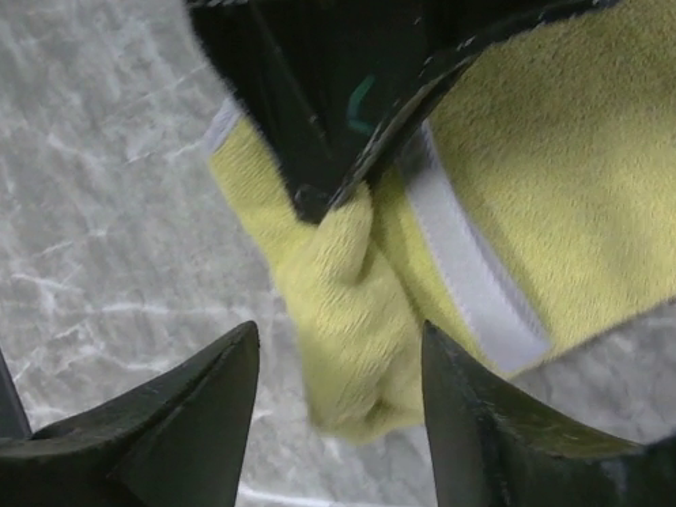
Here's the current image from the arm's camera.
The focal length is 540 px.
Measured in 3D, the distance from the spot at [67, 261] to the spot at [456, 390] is 233 mm.
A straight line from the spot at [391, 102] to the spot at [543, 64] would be 65 mm long.
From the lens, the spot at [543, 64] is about 167 mm away.
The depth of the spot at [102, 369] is 263 mm.
